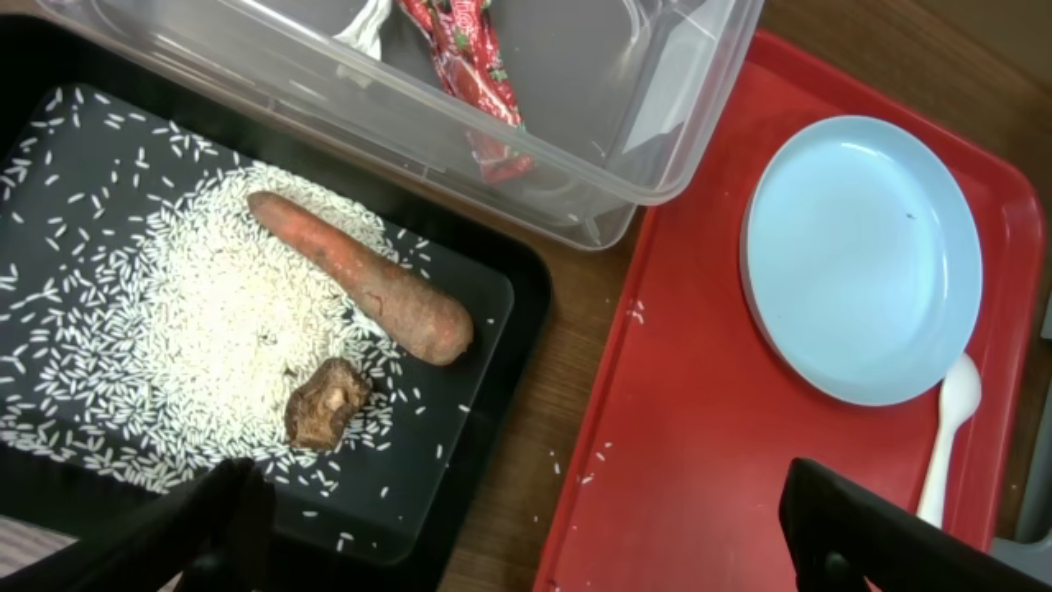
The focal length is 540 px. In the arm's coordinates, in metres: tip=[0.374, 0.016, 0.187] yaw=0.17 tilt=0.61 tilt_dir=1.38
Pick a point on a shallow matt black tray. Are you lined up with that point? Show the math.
Shallow matt black tray: at (452, 436)
Spot straight below the gripper: (437, 398)
Error right in the image ≈ 0.009 m
Error up in the image ≈ -0.020 m
Image right, in the arm's axes = (cos(yaw), sin(yaw)) = (cos(0.17), sin(0.17)) = (0.986, 0.169)
Image up, in the arm's axes = (-sin(yaw), cos(yaw)) = (-0.169, 0.986)
Move = error right · image right + error up · image up = 0.009 · (0.986, 0.169) + (-0.020) · (-0.169, 0.986) = (0.012, -0.018) m
Goal = tip + move = (0.374, 0.016) + (0.012, -0.018) = (0.386, -0.002) m
Distance to move = √(0.012² + (-0.018)²) = 0.022 m
Lined up (within 0.02 m)? 0.022 ≥ 0.02, so no
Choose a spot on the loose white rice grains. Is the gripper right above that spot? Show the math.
Loose white rice grains: at (181, 313)
Spot straight below the gripper: (437, 398)
Error right in the image ≈ -0.126 m
Error up in the image ≈ 0.043 m
Image right, in the arm's axes = (cos(yaw), sin(yaw)) = (cos(0.17), sin(0.17)) = (0.986, 0.169)
Image up, in the arm's axes = (-sin(yaw), cos(yaw)) = (-0.169, 0.986)
Move = error right · image right + error up · image up = -0.126 · (0.986, 0.169) + 0.043 · (-0.169, 0.986) = (-0.132, 0.021) m
Goal = tip + move = (0.374, 0.016) + (-0.132, 0.021) = (0.242, 0.037) m
Distance to move = √((-0.132)² + 0.021²) = 0.134 m
Lined up (within 0.02 m)? 0.134 ≥ 0.02, so no
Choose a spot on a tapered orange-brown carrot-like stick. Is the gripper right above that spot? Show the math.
Tapered orange-brown carrot-like stick: at (364, 282)
Spot straight below the gripper: (437, 398)
Error right in the image ≈ -0.039 m
Error up in the image ≈ 0.057 m
Image right, in the arm's axes = (cos(yaw), sin(yaw)) = (cos(0.17), sin(0.17)) = (0.986, 0.169)
Image up, in the arm's axes = (-sin(yaw), cos(yaw)) = (-0.169, 0.986)
Move = error right · image right + error up · image up = -0.039 · (0.986, 0.169) + 0.057 · (-0.169, 0.986) = (-0.048, 0.050) m
Goal = tip + move = (0.374, 0.016) + (-0.048, 0.050) = (0.326, 0.066) m
Distance to move = √((-0.048)² + 0.050²) = 0.069 m
Lined up (within 0.02 m)? 0.069 ≥ 0.02, so no
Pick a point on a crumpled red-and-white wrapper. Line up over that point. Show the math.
Crumpled red-and-white wrapper: at (469, 74)
Spot straight below the gripper: (437, 398)
Error right in the image ≈ 0.011 m
Error up in the image ≈ 0.175 m
Image right, in the arm's axes = (cos(yaw), sin(yaw)) = (cos(0.17), sin(0.17)) = (0.986, 0.169)
Image up, in the arm's axes = (-sin(yaw), cos(yaw)) = (-0.169, 0.986)
Move = error right · image right + error up · image up = 0.011 · (0.986, 0.169) + 0.175 · (-0.169, 0.986) = (-0.019, 0.174) m
Goal = tip + move = (0.374, 0.016) + (-0.019, 0.174) = (0.355, 0.190) m
Distance to move = √((-0.019)² + 0.174²) = 0.175 m
Already lined up (within 0.02 m)? 0.175 ≥ 0.02, so no
